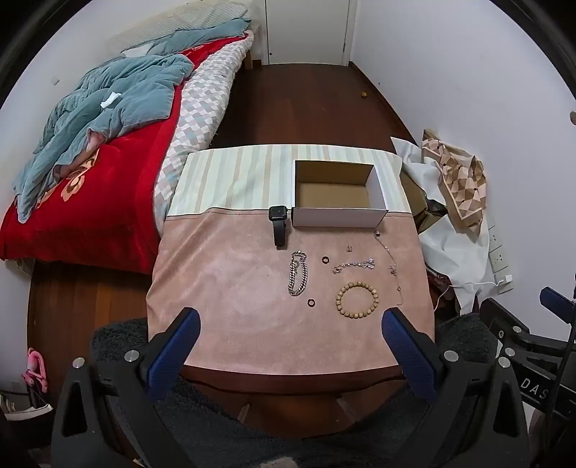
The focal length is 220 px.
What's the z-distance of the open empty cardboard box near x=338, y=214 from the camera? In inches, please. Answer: roughly 15.9 inches
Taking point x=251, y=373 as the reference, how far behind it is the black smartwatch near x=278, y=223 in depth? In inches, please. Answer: roughly 3.0 inches
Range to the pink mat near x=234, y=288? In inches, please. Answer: roughly 15.5 inches
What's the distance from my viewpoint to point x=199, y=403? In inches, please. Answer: roughly 10.5 inches
